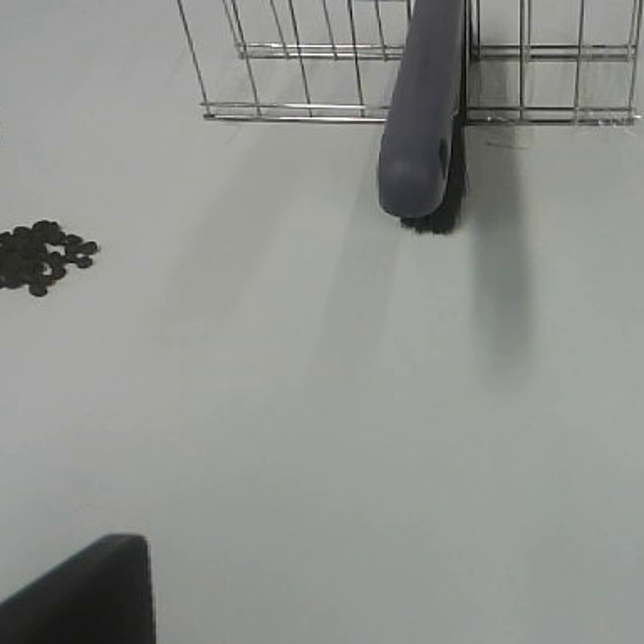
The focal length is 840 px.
How far should I advance the hand so its fingertips are level with the brush handle at (x=416, y=143)? Use a full sentence.

The gripper's remaining advance to be level with the brush handle at (x=416, y=143) is 24.8 cm.

How much left-right adjustment before the fingers are lined up with the brush handle at (x=416, y=143)? Use a full sentence.

The lateral move that lines the hand up with the brush handle at (x=416, y=143) is 0.8 cm left.

